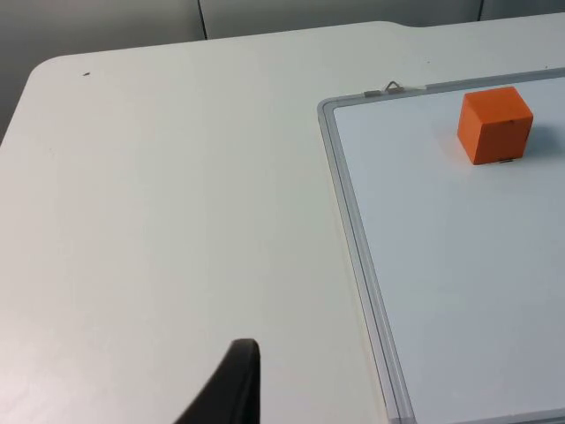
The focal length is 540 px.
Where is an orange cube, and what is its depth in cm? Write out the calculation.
Location: (494, 124)
Endpoints: (457, 131), (532, 119)
Size in the image = √((532 − 457)² + (131 − 119)²) = 76 px
Real size ≈ 7.3 cm
Distance from the camera = focal length × real size ÷ size in the image = 540 × 7.3 ÷ 76 = 51.9 cm
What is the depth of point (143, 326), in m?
0.448
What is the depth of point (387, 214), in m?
0.503
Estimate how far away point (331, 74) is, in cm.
67.0
